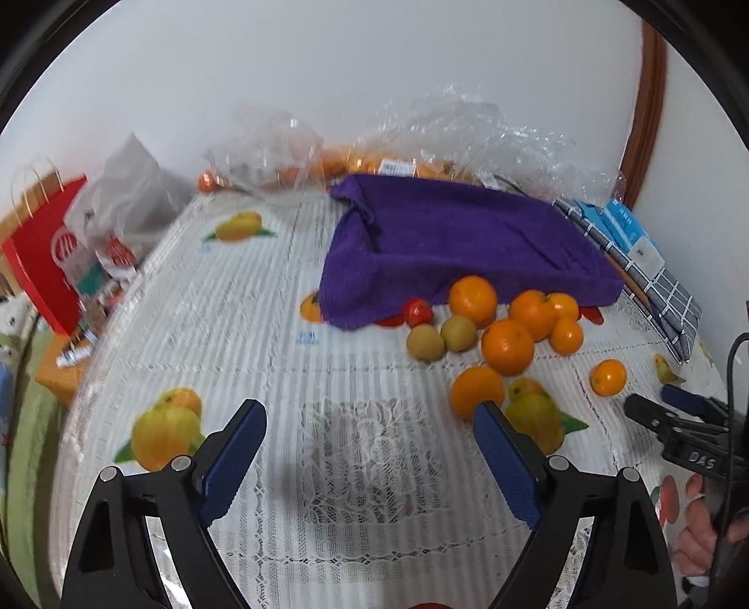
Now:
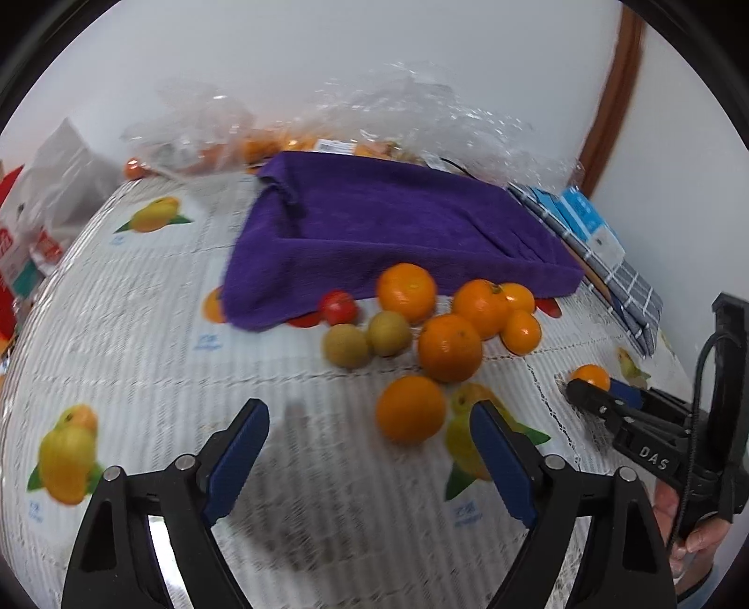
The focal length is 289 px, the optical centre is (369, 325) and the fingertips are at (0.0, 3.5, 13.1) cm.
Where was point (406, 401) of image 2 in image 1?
[472, 388]
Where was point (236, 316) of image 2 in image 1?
[332, 317]
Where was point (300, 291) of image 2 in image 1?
[385, 298]
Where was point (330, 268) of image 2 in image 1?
[409, 279]
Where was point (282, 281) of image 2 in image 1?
[370, 289]
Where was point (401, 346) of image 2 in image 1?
[469, 344]
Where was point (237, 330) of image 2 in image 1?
[333, 329]
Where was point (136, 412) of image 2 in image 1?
[241, 394]
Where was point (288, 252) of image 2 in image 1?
[373, 266]
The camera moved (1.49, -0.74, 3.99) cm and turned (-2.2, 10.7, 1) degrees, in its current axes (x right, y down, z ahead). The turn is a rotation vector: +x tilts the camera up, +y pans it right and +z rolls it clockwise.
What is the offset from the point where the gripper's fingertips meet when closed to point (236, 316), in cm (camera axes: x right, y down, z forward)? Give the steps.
In image 1: (332, 317)
Lens distortion: too large to triangulate
Estimated depth ~ 15.8 cm
Right of the camera ~ -7.9 cm
Down from the camera ~ -0.5 cm
Offset = (right, down, depth) - fingertips = (-7.9, -0.5, 15.8) - (0.0, 3.5, 13.1) = (-7.9, -4.0, 2.7) cm
If I closed now, would that point be between the fingertips? no
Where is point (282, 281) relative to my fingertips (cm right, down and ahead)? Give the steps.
In image 1: (370, 289)
Lens distortion: too large to triangulate
Estimated depth ~ 16.8 cm
Right of the camera ~ -5.3 cm
Down from the camera ~ -2.7 cm
Offset = (right, down, depth) - fingertips = (-5.3, -2.7, 16.8) - (0.0, 3.5, 13.1) = (-5.3, -6.2, 3.7) cm
If I closed now, would that point be between the fingertips? no
